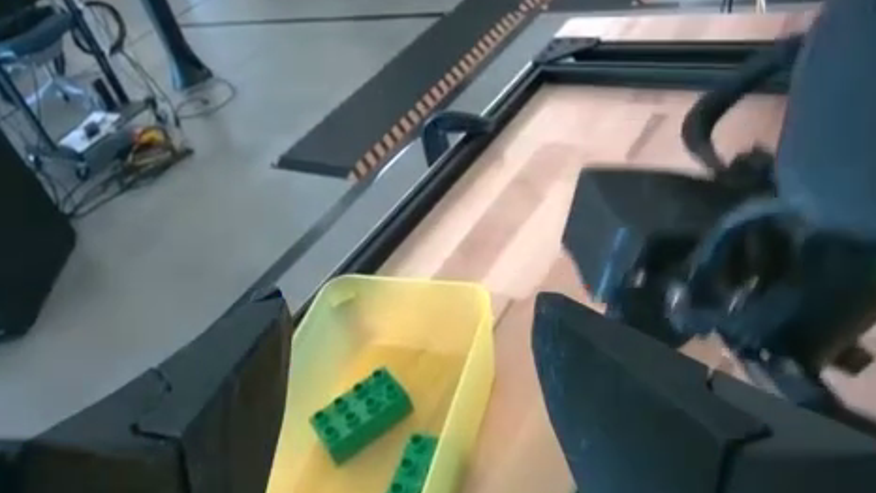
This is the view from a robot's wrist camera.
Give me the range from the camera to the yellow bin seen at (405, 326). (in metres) Roughly 0.446 m from the viewpoint.
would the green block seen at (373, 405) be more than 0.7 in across yep
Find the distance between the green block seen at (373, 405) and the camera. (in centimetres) Maybe 40.0 cm.
